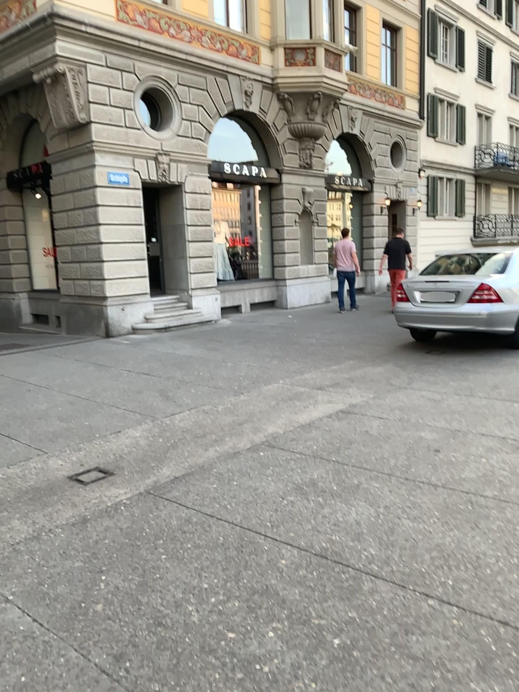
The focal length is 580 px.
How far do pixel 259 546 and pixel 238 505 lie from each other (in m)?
0.52

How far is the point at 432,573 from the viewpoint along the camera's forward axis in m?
2.60

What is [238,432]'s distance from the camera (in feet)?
15.9

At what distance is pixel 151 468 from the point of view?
4.16 meters

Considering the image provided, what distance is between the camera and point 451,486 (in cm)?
353

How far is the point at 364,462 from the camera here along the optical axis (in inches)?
158

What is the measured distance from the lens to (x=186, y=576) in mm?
2695

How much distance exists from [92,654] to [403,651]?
117 cm

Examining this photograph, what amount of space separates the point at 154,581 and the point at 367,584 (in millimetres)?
973

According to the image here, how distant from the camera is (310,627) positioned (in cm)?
228

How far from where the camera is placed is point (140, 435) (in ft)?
16.2

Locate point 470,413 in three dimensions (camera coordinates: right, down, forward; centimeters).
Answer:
(181, 60, 498)

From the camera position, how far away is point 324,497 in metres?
3.49

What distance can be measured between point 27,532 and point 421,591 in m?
2.14

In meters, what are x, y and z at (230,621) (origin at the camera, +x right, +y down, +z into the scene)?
(-0.12, 1.12, 2.33)

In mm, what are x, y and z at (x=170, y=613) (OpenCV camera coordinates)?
(-377, 1127, 2412)
